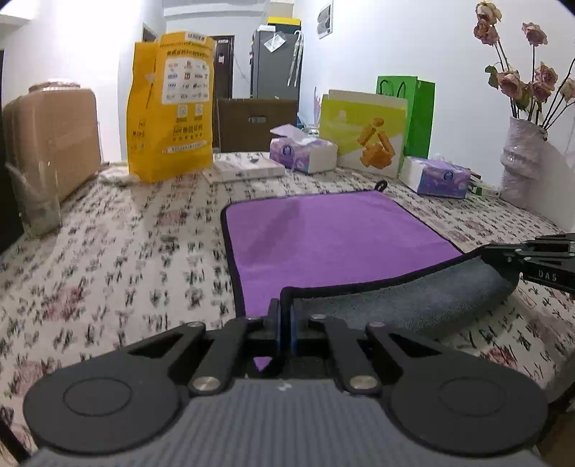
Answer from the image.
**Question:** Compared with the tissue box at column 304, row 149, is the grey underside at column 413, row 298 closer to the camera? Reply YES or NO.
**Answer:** YES.

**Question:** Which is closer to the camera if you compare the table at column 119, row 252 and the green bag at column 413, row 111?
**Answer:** The table.

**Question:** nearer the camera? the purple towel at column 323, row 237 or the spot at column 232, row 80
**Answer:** The purple towel at column 323, row 237.

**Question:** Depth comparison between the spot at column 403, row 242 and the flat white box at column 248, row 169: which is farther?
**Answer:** The flat white box at column 248, row 169.

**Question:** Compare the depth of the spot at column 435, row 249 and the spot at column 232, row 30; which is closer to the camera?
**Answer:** The spot at column 435, row 249.

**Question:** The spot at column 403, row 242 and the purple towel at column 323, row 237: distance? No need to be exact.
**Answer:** 0.10 meters.

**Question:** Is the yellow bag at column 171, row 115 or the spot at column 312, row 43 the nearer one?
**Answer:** The yellow bag at column 171, row 115.

